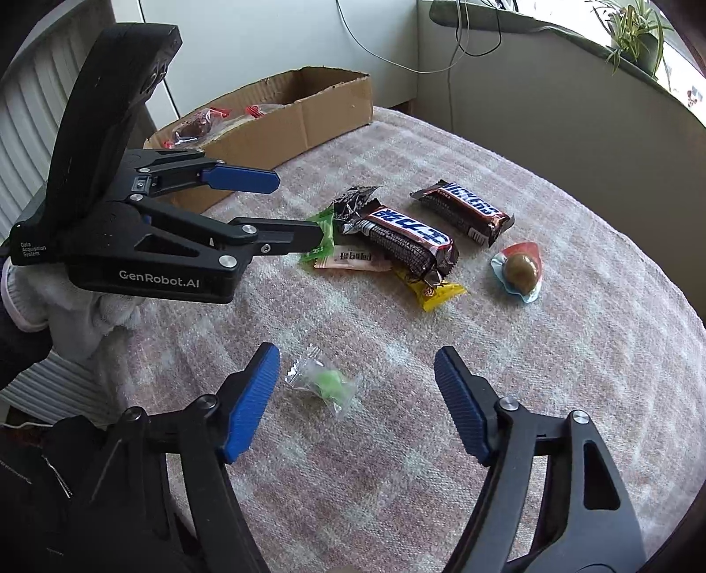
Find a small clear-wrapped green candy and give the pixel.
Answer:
(324, 383)

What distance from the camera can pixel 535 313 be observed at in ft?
0.478

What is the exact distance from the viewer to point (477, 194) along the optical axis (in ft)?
0.686

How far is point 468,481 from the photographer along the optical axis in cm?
9.7

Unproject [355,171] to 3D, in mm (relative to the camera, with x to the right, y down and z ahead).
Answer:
(1, -98, 238)

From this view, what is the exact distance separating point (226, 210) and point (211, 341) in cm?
12.7

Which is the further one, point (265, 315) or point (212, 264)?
point (265, 315)

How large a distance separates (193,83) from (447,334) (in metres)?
0.458

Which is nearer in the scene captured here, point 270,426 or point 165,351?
point 270,426

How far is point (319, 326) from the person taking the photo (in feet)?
0.505

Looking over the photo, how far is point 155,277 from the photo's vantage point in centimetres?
8.1

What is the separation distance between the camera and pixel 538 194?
0.678 ft

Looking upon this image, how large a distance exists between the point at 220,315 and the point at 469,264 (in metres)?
0.169

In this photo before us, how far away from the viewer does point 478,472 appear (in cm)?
9.9

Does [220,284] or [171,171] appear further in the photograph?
[171,171]

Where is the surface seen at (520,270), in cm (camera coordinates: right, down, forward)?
(10.4, -0.4, 14.8)

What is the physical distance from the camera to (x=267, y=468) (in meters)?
0.109

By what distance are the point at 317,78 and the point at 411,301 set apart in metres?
0.356
